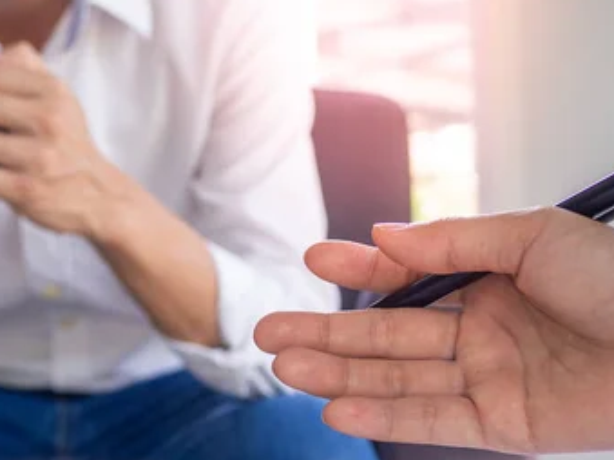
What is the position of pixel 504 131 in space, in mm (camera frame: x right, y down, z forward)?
(189, -95, 1096)

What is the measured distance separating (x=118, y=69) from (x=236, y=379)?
0.30 m

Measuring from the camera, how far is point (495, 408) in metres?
0.42

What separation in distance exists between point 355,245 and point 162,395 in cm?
42

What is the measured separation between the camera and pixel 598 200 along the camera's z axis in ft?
1.37

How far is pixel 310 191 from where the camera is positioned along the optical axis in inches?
36.4

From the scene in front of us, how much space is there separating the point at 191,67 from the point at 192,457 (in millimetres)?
335

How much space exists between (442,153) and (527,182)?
0.29 feet

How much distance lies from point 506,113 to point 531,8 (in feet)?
0.33

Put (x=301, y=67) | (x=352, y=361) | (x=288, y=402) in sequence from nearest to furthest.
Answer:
1. (x=352, y=361)
2. (x=288, y=402)
3. (x=301, y=67)

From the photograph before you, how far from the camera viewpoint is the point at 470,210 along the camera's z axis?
3.68 ft

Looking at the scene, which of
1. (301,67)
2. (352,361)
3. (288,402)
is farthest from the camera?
(301,67)

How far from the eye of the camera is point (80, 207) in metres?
0.75

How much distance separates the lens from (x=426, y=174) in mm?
1111

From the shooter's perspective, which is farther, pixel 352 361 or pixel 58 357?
pixel 58 357

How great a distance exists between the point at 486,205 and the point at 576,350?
2.18 ft

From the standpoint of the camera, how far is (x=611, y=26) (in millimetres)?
1035

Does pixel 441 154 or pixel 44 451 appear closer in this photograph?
pixel 44 451

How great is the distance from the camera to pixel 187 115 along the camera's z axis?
931 mm

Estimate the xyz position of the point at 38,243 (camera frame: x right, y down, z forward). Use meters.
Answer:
(-0.21, 0.01, 0.89)

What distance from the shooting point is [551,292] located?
16.6 inches

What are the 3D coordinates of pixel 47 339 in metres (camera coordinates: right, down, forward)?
(-0.21, 0.09, 0.90)

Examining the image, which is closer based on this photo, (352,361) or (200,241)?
(352,361)
